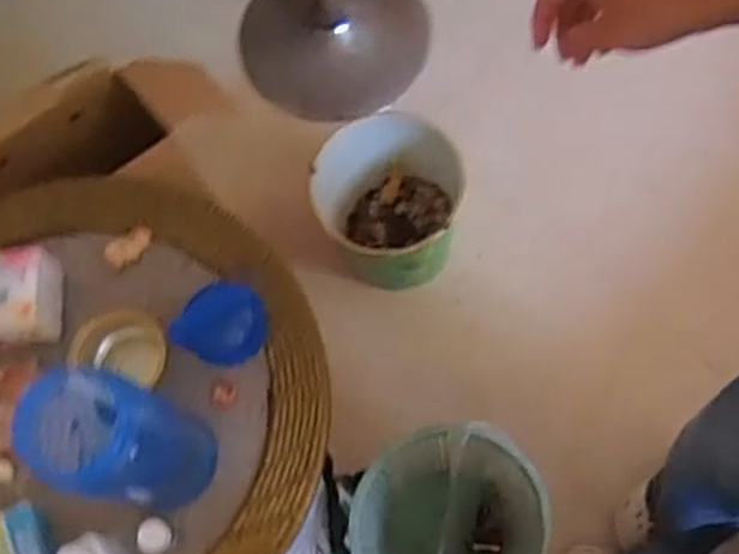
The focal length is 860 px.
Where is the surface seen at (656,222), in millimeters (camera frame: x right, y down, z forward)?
(536, -102, 1561)

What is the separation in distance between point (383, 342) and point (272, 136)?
0.49m

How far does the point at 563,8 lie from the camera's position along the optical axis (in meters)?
0.51

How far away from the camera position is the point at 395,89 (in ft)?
5.82

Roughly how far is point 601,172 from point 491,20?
0.45 metres

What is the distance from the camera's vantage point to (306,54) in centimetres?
169.2

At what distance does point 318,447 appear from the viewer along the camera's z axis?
908mm

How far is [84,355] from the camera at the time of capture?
94.2cm

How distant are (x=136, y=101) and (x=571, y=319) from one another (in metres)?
0.84

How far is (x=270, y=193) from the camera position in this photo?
178.3 cm

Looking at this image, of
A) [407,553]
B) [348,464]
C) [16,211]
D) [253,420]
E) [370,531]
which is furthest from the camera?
[348,464]

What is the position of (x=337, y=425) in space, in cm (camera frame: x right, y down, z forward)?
(-5.6, 26.9, 155.5)

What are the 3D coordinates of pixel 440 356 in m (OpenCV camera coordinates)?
(0.132, 0.147, 1.561)

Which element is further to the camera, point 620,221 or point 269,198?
point 269,198

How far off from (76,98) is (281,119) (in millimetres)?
562

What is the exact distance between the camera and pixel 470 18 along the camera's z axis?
1785 millimetres

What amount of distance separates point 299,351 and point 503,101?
0.80 metres

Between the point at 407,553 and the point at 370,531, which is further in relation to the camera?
the point at 407,553

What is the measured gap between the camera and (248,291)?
92.5 cm

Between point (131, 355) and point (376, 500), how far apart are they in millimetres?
435

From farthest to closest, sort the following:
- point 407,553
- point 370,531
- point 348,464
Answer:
point 348,464 → point 407,553 → point 370,531

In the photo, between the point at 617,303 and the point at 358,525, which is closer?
the point at 358,525

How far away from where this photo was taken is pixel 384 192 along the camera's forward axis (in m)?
1.53
